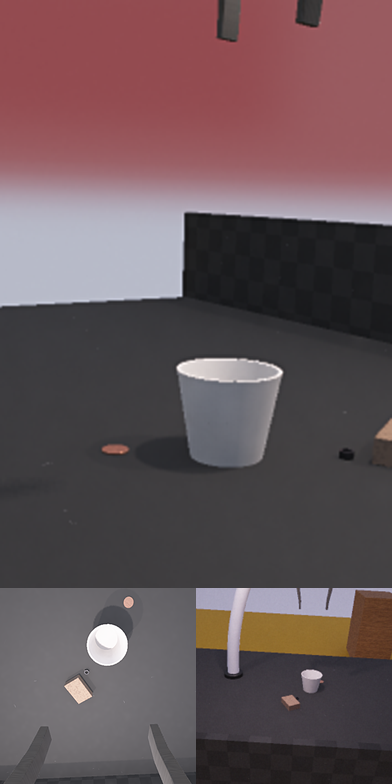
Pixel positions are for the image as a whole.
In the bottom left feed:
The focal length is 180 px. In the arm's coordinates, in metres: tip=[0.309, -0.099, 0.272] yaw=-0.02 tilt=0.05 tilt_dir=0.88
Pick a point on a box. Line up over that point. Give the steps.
Box: pixel (78, 689)
Where the gripper would land: (99, 642)
Gap right in the image ≈ -0.065 m
Gap up in the image ≈ -0.126 m
Image right, in the arm's axes = (cos(yaw), sin(yaw)) = (cos(-0.02), sin(-0.02)) = (1.000, -0.020)
Image up, in the arm's axes = (-sin(yaw), cos(yaw)) = (0.020, 1.000)
Move = gap right * image right + gap up * image up = -0.065 * (1.000, -0.020) + (-0.126) * (0.020, 1.000) = (-0.068, -0.125) m
Goal = tip + move = (0.309, -0.099) + (-0.068, -0.125) = (0.241, -0.224) m
Length of the move = sqrt((-0.068)^2 + (-0.125)^2) = 0.142 m
Lined up before the move (within 0.02 m)? 0.142 >= 0.02, so no
